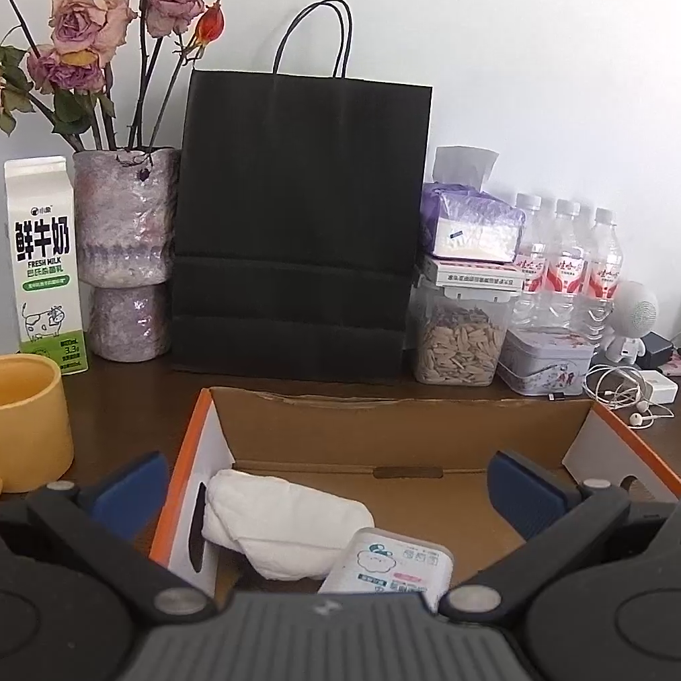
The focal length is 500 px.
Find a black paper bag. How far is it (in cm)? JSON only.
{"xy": [299, 219], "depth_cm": 50.7}
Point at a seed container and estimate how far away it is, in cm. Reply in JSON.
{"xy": [460, 337], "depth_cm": 54.8}
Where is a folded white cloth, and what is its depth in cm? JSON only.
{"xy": [286, 522], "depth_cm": 29.5}
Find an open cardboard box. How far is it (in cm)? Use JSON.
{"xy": [400, 421], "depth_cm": 38.3}
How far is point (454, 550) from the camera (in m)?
0.32
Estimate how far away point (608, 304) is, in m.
0.62
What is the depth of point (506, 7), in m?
0.53
